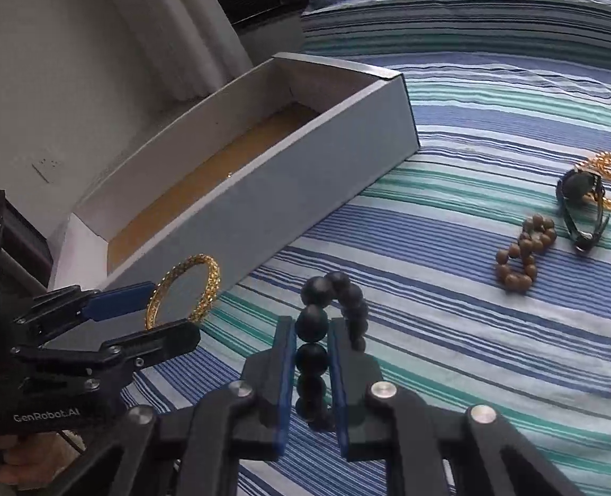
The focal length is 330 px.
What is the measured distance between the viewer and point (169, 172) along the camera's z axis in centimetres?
53.5

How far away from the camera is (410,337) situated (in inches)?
9.20

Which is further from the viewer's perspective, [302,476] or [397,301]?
[397,301]

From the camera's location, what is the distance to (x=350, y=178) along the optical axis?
0.335 meters

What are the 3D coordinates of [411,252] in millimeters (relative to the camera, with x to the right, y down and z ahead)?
(94, 5, 280)

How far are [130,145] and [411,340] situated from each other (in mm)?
1048

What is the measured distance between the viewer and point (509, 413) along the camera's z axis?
0.167 metres

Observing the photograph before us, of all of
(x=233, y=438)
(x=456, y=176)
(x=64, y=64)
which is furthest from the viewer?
(x=64, y=64)

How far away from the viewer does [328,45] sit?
648 millimetres

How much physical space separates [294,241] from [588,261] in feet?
0.951

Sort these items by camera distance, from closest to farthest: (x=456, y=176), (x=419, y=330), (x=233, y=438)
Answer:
(x=233, y=438) → (x=419, y=330) → (x=456, y=176)

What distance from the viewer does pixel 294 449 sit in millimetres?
212

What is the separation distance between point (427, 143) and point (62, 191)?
1.051m

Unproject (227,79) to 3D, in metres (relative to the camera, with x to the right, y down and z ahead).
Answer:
(-0.233, -0.500, 0.857)

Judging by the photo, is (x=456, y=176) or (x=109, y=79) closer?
(x=456, y=176)

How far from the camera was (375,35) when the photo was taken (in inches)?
22.28

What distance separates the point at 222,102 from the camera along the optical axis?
50.9cm

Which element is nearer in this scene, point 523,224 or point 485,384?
point 485,384

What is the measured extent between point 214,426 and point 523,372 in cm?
21.3

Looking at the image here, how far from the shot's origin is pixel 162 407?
10.85 inches

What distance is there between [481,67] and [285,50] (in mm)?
538

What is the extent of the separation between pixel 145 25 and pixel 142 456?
1075mm

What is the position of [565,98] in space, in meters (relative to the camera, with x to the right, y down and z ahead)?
(0.360, -0.203, 0.307)
